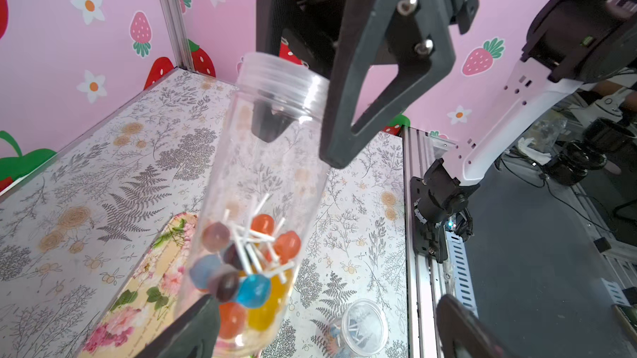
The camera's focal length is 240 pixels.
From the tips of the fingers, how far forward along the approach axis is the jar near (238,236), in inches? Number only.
0.8
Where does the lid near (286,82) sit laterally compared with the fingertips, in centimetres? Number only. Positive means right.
-1.9
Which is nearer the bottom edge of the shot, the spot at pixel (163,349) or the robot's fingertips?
the spot at pixel (163,349)
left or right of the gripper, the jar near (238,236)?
left
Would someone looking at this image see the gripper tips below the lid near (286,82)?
yes
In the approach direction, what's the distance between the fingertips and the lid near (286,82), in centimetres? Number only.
4.1
